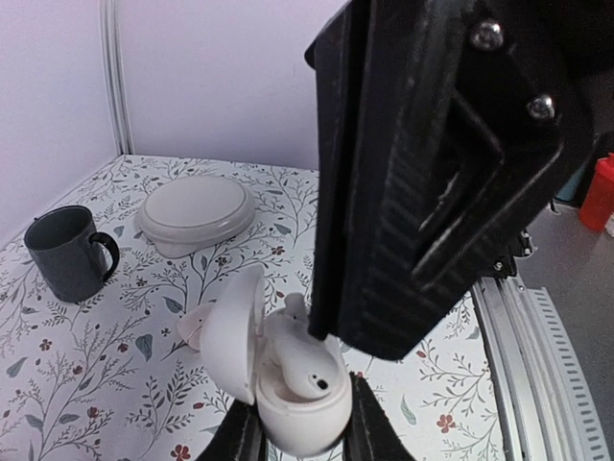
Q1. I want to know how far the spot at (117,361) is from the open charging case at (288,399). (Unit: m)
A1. 0.288 m

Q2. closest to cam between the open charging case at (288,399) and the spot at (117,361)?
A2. the open charging case at (288,399)

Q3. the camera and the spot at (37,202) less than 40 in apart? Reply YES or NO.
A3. YES

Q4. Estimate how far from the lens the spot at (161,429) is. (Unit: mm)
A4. 221 mm

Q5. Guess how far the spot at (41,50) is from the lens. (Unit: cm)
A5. 40.5 cm

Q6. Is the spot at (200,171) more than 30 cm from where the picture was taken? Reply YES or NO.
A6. YES

